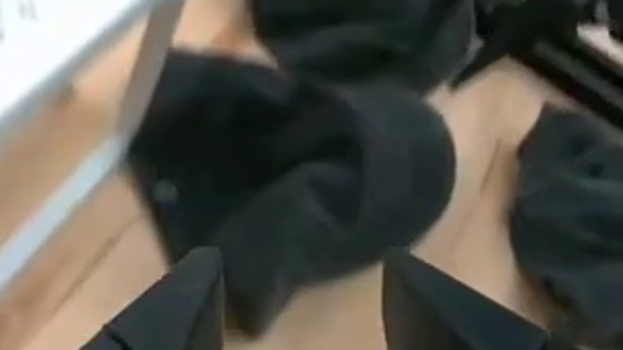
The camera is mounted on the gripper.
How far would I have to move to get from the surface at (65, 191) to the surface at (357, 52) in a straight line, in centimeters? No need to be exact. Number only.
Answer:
24
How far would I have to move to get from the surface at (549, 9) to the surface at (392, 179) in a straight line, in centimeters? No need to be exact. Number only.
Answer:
13
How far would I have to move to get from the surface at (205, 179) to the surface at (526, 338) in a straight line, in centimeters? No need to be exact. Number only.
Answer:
32
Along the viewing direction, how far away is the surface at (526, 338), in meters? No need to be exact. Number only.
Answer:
0.08
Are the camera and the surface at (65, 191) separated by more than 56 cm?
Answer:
no
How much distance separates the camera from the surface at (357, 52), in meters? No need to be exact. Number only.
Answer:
0.50
